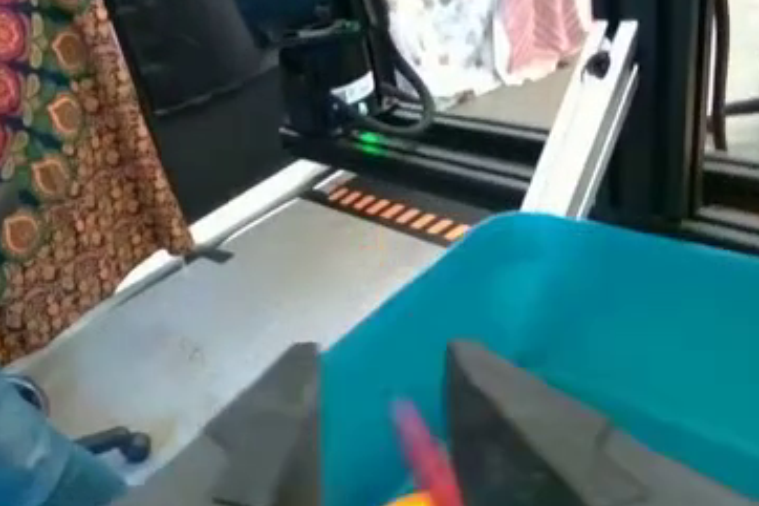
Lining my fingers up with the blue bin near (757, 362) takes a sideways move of 122 mm to the right.
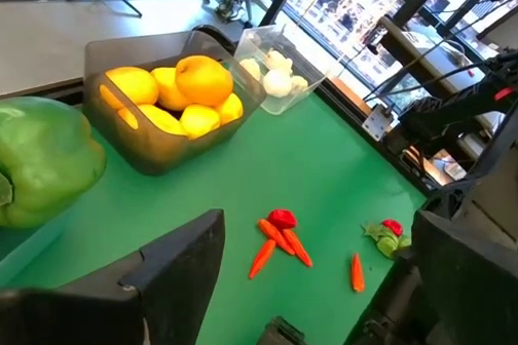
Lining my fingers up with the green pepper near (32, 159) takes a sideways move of 154 mm to the left.
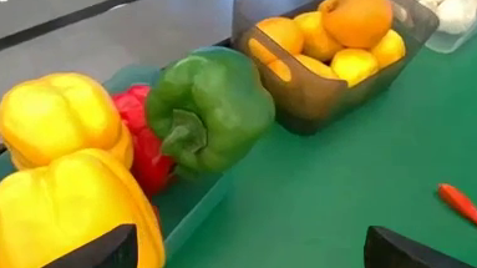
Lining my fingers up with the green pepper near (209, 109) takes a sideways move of 14 mm to the left.
